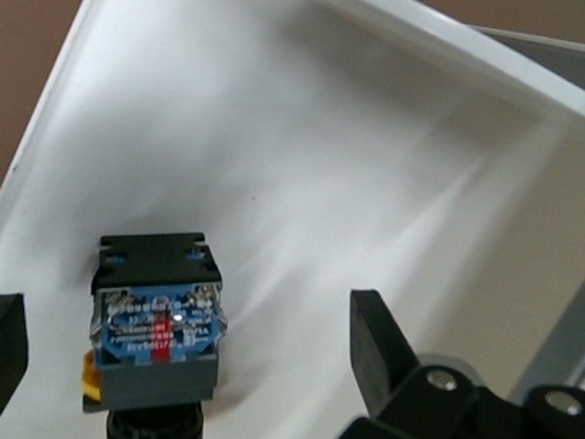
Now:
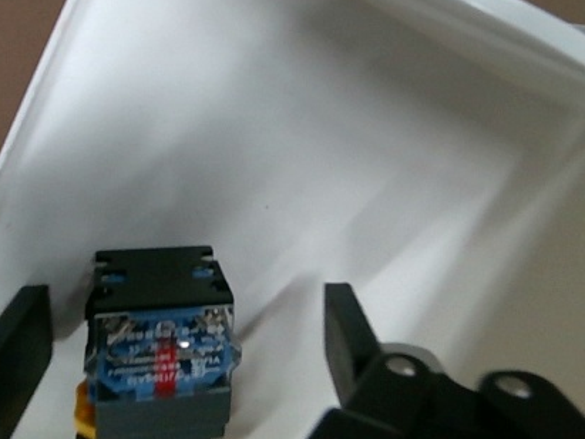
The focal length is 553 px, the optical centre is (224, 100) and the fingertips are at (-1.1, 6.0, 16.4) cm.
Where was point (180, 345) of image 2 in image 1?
[174, 317]
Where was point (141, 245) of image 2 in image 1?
[141, 231]
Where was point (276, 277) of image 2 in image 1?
[265, 260]
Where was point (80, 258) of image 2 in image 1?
[87, 242]
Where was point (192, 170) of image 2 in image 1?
[189, 166]
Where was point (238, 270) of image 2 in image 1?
[228, 253]
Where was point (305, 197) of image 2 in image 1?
[288, 189]
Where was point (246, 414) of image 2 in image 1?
[236, 382]
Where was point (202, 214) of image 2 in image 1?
[197, 204]
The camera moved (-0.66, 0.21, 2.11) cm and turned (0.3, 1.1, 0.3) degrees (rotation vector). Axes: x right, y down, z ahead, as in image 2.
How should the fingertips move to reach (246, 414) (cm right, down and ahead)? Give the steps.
Match in image 1: (236, 382)
Lens distortion: small
Without the rotation = (236, 382) rotated by (-0.3, -1.1, -0.3) degrees = (227, 386)
Shift in y = 386 - 414 = -28 px
Pixels from centre = 386 - 100 = 286 px
Depth = (focal length * move down - pixels from centre * move ahead) / shift = (553 * 0.21 - 286 * 2.11) / (-28) = (116.13 - 603.46) / (-28) = -487.33 / (-28) = 17.4 cm
Right of the camera = (x - centre x) * depth / focal length = (246 - 224) * 17.4 / 553 = 0.7 cm
Down from the camera = (y - centre y) * depth / focal length = (414 - 100) * 17.4 / 553 = 9.9 cm
From the fingertips = (right, down, depth) - fingertips = (0.7, 9.9, 17.4) - (-1.1, 6.0, 16.4) = (1.8, 3.9, 1.0) cm
Is that point where the fingertips would close? no
